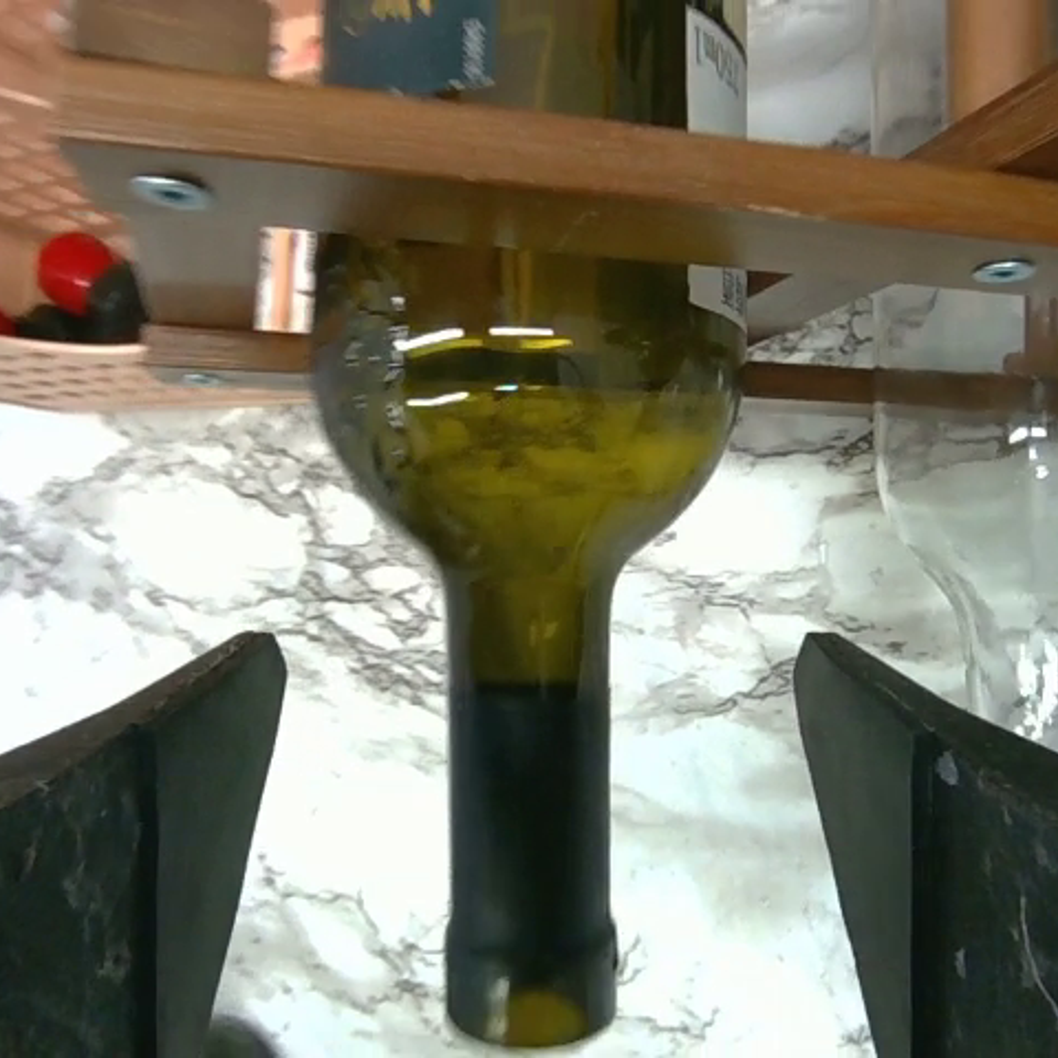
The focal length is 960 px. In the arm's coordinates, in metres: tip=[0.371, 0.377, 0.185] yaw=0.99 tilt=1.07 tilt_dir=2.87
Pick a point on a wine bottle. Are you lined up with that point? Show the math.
Wine bottle: at (530, 474)
Where the gripper would land if lowered vertically: (549, 656)
Gap right in the image ≈ 0.004 m
Gap up in the image ≈ 0.027 m
Image right, in the arm's axes = (cos(yaw), sin(yaw)) = (cos(0.99), sin(0.99)) = (0.549, 0.836)
Image up, in the arm's axes = (-sin(yaw), cos(yaw)) = (-0.836, 0.549)
Move = gap right × image right + gap up × image up = 0.004 × (0.549, 0.836) + 0.027 × (-0.836, 0.549) = (-0.020, 0.018) m
Target = tip + move = (0.371, 0.377) + (-0.020, 0.018) = (0.351, 0.395) m
Length of the move = √((-0.020)² + 0.018²) = 0.027 m
Lined up (within 0.02 m)? 0.027 ≥ 0.02, so no
